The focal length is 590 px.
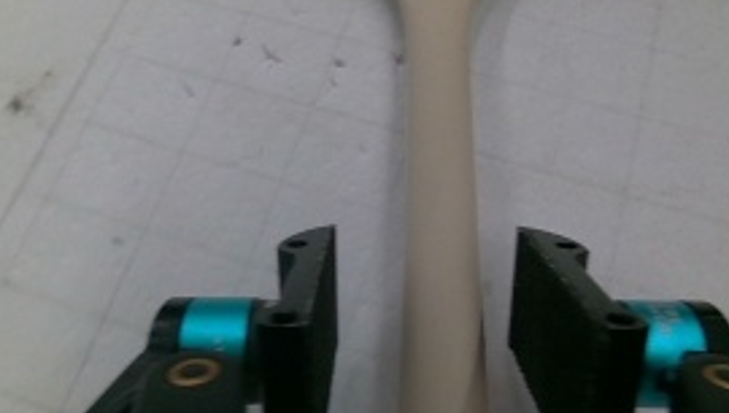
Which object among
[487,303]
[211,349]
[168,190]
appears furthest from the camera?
[168,190]

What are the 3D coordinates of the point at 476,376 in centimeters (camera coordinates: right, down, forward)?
(1.7, 2.6, 8.6)

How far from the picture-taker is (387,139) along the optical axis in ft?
0.437

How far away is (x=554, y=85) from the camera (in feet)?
0.452

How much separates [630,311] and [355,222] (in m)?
0.066

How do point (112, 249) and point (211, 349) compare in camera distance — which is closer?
point (211, 349)

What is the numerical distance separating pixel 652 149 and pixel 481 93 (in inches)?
1.57

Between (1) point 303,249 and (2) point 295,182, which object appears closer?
(1) point 303,249

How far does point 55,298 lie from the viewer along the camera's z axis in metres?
0.119

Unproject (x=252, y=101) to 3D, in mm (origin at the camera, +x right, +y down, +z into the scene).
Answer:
(-26, -24, 137)

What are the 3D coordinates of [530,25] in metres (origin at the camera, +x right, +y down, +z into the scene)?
(0.040, -0.044, 0.145)

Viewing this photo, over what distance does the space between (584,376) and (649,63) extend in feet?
0.322

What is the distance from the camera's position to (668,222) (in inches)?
4.88

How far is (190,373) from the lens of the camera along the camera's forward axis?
0.217ft

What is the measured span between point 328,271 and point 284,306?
0.055 feet

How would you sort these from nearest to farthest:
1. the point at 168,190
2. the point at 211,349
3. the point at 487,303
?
the point at 211,349, the point at 487,303, the point at 168,190

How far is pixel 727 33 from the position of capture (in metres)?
0.143

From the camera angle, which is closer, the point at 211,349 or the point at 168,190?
the point at 211,349

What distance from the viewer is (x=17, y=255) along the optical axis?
12.3cm

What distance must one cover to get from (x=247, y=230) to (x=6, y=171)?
5.7 cm

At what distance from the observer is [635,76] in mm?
139

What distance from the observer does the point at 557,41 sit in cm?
14.3
